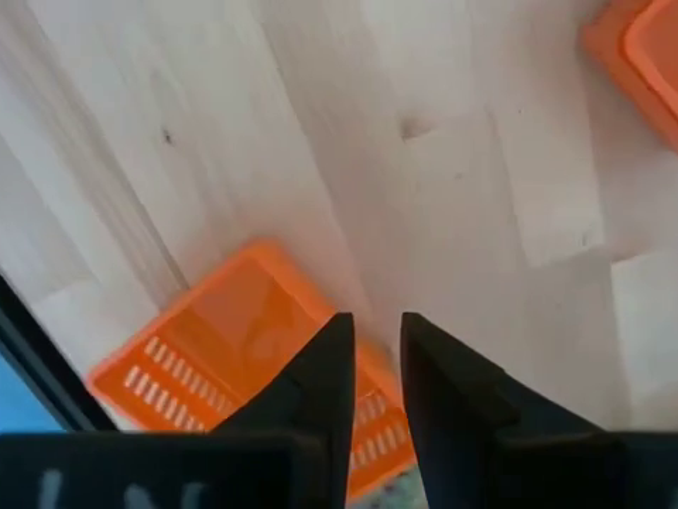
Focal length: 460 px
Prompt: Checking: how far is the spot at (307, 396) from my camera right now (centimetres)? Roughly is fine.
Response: 6 cm from the camera.

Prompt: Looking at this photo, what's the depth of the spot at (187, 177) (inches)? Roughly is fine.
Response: Looks like 10 in.

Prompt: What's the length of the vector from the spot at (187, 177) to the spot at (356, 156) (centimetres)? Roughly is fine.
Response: ~9 cm

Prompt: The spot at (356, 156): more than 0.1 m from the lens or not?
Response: Yep

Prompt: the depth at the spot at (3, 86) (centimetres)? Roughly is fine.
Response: Depth: 22 cm.

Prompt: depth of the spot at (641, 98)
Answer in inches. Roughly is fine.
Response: Around 8 in.

